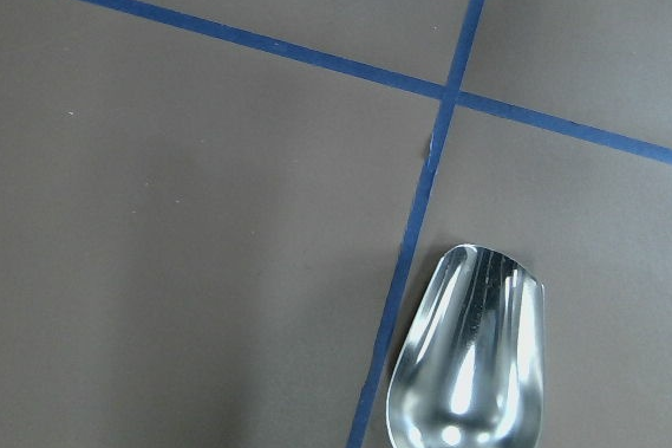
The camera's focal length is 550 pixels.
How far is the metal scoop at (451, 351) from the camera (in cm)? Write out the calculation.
True size ≈ 9.2 cm
Opposite edges: (402, 351), (542, 351)
Size in pixels = 542 - 402 = 140 px
Depth = focal length * true size / size in pixels = 550 * 9.2 / 140 = 36.1 cm
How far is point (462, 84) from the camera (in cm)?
37.0
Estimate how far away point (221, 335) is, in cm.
36.4
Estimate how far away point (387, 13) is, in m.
0.37
